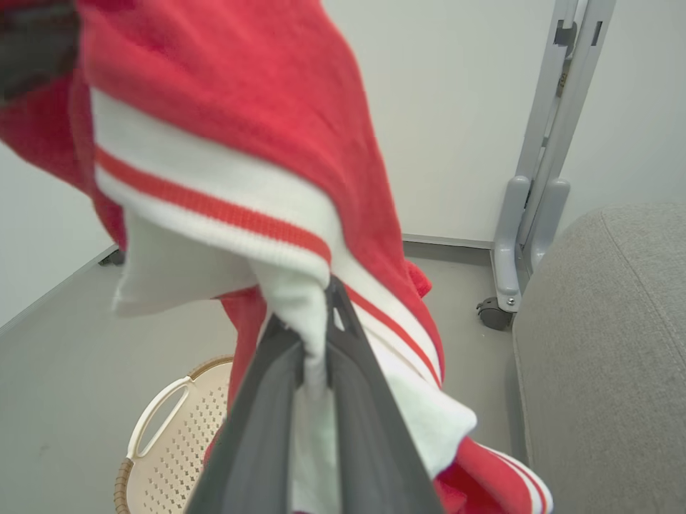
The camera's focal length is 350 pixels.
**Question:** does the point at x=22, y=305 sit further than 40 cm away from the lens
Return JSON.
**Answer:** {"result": true}

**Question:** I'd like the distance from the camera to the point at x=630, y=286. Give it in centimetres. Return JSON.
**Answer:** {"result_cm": 33.4}

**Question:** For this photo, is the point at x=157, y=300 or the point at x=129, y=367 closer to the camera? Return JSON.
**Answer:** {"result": "point at x=157, y=300"}

